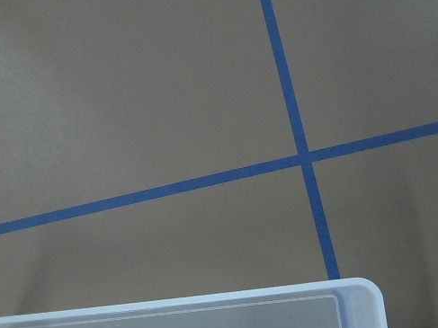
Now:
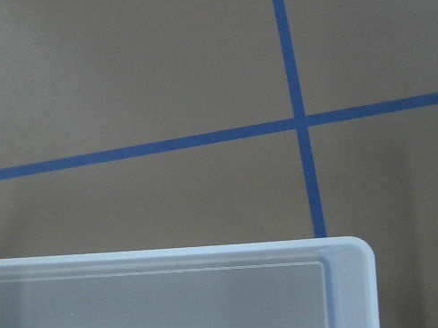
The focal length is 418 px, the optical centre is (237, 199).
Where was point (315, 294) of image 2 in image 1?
[330, 327]
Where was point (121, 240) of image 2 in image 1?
[139, 282]
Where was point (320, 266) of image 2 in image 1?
[334, 299]
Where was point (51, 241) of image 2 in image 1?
[72, 287]
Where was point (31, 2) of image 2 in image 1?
[43, 58]
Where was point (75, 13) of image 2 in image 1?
[84, 66]
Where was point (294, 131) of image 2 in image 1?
[299, 168]
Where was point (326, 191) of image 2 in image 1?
[334, 224]
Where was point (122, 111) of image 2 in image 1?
[134, 158]
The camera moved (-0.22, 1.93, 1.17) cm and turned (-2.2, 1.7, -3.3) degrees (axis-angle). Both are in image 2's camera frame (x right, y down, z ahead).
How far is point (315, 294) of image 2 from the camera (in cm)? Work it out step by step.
Match in image 1: (330, 327)
Lens distortion: small
With the camera's turn undone = (330, 327) rotated by (2.2, -1.7, 3.3) degrees = (309, 314)
Parallax in y = 314 - 294 = 20 px
Pixels from centre = 314 - 199 = 115 px
Depth = (focal length * move down - pixels from centre * move ahead) / parallax = (418 * 1.93 - 115 * 1.17) / 20 = (806.74 - 134.55) / 20 = 672.19 / 20 = 33.6 cm
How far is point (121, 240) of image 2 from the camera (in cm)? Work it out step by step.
Match in image 1: (139, 282)
Lens distortion: small
With the camera's turn undone = (139, 282) rotated by (2.2, -1.7, 3.3) degrees = (122, 260)
Parallax in y = 260 - 240 = 20 px
Pixels from centre = 260 - 199 = 61 px
Depth = (focal length * move down - pixels from centre * move ahead) / parallax = (418 * 1.93 - 61 * 1.17) / 20 = (806.74 - 71.37) / 20 = 735.37 / 20 = 36.8 cm
